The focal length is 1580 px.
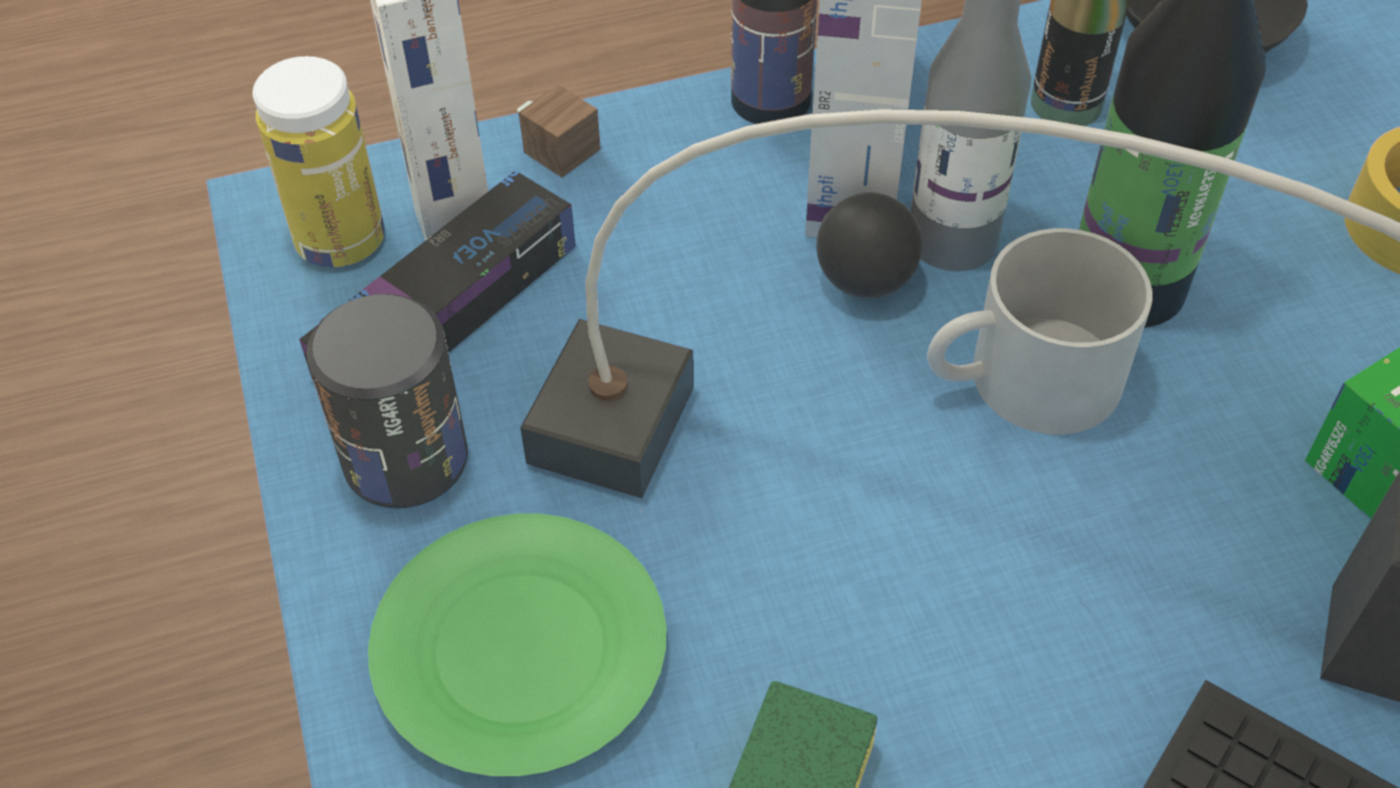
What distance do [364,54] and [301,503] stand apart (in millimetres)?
1597

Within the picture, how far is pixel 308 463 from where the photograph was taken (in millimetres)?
932

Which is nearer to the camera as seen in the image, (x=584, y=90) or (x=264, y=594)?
(x=264, y=594)

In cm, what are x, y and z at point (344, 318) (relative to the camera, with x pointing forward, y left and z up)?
(85.7, 19.3, 4.1)

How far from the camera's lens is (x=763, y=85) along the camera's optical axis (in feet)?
3.549

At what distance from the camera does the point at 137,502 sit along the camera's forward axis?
1.875 meters

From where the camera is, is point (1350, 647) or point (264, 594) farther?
point (264, 594)

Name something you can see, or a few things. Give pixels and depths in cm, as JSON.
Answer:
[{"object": "jar", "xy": [319, 161], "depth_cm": 95.1}, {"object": "ball", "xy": [869, 245], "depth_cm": 95.9}]

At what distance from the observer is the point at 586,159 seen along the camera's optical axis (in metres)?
1.090

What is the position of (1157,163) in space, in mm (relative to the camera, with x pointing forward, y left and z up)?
(886, -257, 130)

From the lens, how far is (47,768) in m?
1.665

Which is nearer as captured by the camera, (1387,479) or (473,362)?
(1387,479)

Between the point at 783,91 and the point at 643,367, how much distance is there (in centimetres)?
26.7

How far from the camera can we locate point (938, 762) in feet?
2.663

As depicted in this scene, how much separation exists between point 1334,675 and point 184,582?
1.346 metres

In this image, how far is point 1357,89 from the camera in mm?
1130

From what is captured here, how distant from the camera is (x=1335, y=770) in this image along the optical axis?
789mm

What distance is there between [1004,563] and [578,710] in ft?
0.829
